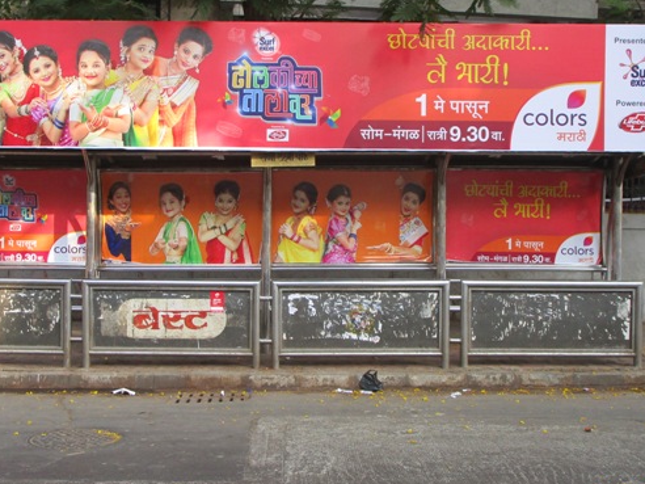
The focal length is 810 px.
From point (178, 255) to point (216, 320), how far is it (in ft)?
6.85

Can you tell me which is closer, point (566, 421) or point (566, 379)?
point (566, 421)

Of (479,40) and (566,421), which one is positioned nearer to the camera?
(566,421)

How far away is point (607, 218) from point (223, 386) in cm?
575

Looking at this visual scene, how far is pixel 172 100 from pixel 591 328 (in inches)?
214

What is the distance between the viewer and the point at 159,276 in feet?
35.3

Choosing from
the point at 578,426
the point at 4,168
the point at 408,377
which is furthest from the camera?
the point at 4,168

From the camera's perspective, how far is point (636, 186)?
548 inches

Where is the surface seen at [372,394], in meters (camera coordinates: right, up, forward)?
(0.52, -1.57, 8.50)

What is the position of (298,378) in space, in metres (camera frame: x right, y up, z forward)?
(-0.26, -1.45, 8.71)

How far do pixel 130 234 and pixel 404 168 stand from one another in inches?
147

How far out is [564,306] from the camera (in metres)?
9.11

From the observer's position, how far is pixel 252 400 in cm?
816

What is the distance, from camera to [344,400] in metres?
8.18

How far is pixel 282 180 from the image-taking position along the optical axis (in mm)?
10842

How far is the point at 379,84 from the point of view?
9.65m

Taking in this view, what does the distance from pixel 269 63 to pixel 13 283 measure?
3.85m

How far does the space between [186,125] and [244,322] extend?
95.6 inches

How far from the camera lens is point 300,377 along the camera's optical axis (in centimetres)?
873

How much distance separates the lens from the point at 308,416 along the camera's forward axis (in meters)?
7.44

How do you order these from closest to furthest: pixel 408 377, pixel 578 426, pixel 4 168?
pixel 578 426 → pixel 408 377 → pixel 4 168

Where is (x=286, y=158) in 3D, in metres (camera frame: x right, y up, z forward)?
(-0.44, 1.02, 9.81)

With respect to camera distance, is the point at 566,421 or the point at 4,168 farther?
the point at 4,168
